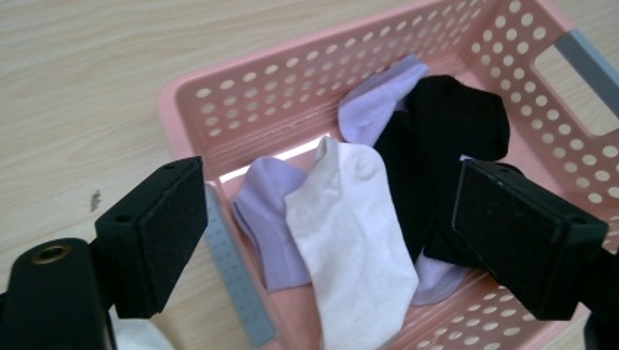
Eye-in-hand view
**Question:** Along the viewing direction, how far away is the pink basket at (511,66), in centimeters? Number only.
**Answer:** 27.9

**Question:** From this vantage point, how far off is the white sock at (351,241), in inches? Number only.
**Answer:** 8.6

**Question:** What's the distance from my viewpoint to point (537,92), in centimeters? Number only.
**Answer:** 26.8

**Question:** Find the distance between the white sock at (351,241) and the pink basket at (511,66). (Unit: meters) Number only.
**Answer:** 0.216

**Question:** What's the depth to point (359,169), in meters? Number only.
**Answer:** 0.243

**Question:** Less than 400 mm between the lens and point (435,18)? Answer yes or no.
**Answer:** Yes

